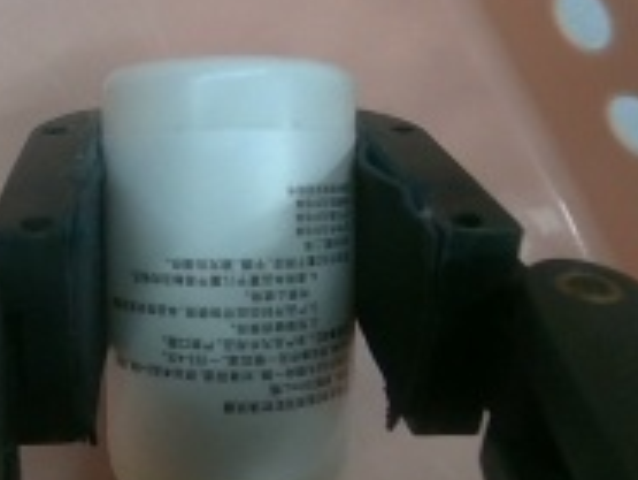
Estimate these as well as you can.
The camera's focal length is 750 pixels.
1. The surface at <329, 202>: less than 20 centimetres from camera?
yes
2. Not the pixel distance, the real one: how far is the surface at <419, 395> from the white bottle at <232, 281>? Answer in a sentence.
Between the surface at <419, 395> and the white bottle at <232, 281>, the distance is 2.2 centimetres.
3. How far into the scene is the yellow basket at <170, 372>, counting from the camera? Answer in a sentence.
There isn't a yellow basket in this view.
